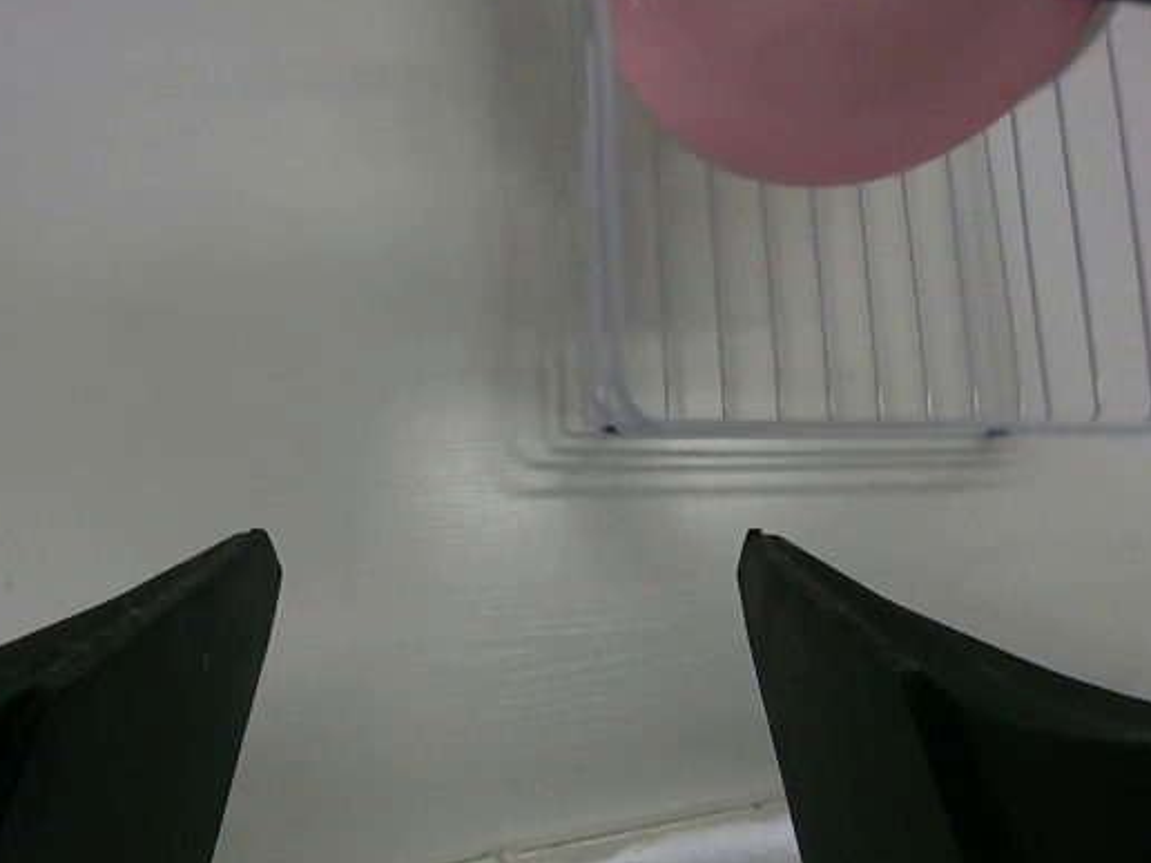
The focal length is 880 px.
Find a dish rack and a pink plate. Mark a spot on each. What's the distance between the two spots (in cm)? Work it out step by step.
Dish rack: at (1022, 284), depth ~ 49.6 cm
Pink plate: at (810, 43), depth ~ 33.8 cm
Gap in the image plane ~ 18.2 cm
Depth gap = 49.6 - 33.8 = 15.8 cm
Distance = sqrt(gap in the image plane**2 + depth gap**2) = sqrt(18.2**2 + 15.8**2) = 24.1 cm
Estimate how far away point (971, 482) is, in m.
0.471
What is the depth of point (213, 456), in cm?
38.2
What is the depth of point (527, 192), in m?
0.432
